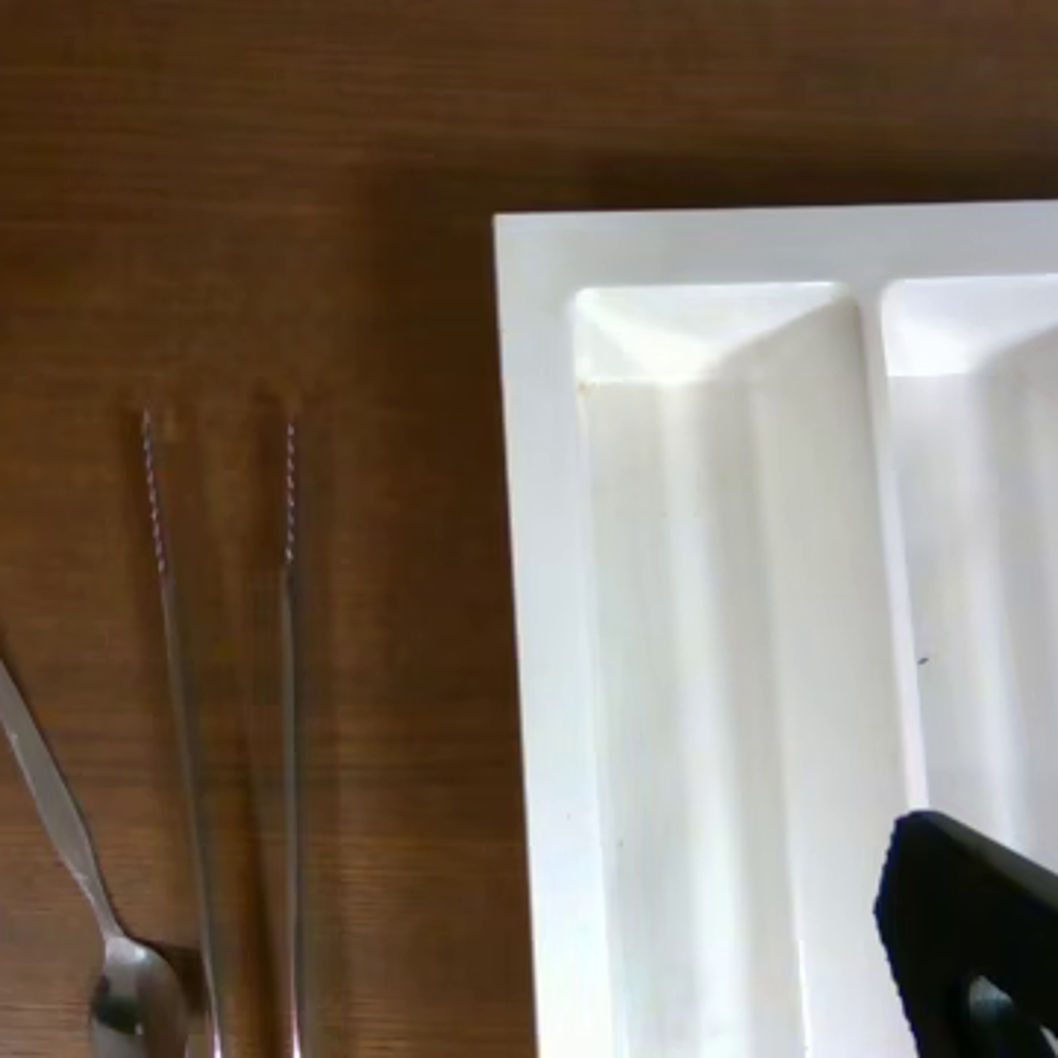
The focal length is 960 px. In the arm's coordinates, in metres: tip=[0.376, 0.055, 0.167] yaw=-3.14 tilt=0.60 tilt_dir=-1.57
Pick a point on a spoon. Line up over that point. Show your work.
Spoon: pixel (145, 1012)
Going straight down, the gripper lands at: (431, 740)
Error right in the image ≈ -0.076 m
Error up in the image ≈ -0.073 m
Image right, in the arm's axes = (cos(yaw), sin(yaw)) = (cos(-3.14), sin(-3.14)) = (-1.000, -0.002)
Image up, in the arm's axes = (-sin(yaw), cos(yaw)) = (0.002, -1.000)
Move = error right × image right + error up × image up = -0.076 × (-1.000, -0.002) + (-0.073) × (0.002, -1.000) = (0.076, 0.073) m
New position = tip + move = (0.376, 0.055) + (0.076, 0.073) = (0.452, 0.128) m
Distance to move = √(0.076² + 0.073²) = 0.105 m
Lined up before the move (within 0.02 m)? 0.105 ≥ 0.02, so no
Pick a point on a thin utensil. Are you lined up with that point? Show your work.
Thin utensil: pixel (163, 553)
Going straight down, the gripper lands at: (431, 740)
Error right in the image ≈ -0.078 m
Error up in the image ≈ 0.051 m
Image right, in the arm's axes = (cos(yaw), sin(yaw)) = (cos(-3.14), sin(-3.14)) = (-1.000, -0.002)
Image up, in the arm's axes = (-sin(yaw), cos(yaw)) = (0.002, -1.000)
Move = error right × image right + error up × image up = -0.078 × (-1.000, -0.002) + 0.051 × (0.002, -1.000) = (0.078, -0.051) m
New position = tip + move = (0.376, 0.055) + (0.078, -0.051) = (0.454, 0.004) m
Distance to move = √(0.078² + (-0.051)²) = 0.093 m
Lined up (within 0.02 m)? 0.093 ≥ 0.02, so no
